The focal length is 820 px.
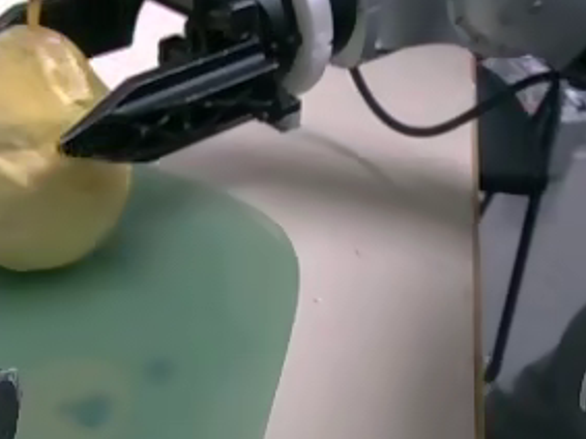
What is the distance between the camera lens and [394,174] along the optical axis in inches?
17.21

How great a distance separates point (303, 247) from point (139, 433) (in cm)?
13.4

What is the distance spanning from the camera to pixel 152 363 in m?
0.276

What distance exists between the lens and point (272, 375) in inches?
11.28

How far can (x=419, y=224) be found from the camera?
40.1 centimetres

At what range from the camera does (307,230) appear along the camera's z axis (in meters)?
0.373

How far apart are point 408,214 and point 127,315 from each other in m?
0.166

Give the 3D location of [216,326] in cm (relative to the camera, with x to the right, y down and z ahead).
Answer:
(-2.8, 4.0, 30.0)

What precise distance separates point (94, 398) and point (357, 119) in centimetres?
27.5

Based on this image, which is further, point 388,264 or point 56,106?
point 388,264

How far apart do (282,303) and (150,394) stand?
0.076 metres

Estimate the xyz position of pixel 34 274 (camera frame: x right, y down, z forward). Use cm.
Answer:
(-9.7, 2.0, 30.2)

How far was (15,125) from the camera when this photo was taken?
0.280 m

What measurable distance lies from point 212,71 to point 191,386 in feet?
0.353

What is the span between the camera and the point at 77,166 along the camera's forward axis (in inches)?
11.33

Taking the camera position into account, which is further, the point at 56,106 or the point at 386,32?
the point at 386,32

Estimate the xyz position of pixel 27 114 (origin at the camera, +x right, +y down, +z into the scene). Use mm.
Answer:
(-91, -36, 280)

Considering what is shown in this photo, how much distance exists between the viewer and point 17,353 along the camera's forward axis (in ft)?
0.870

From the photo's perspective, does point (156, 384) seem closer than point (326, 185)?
Yes

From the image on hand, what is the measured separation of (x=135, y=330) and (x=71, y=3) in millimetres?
148

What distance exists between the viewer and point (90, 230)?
306 mm
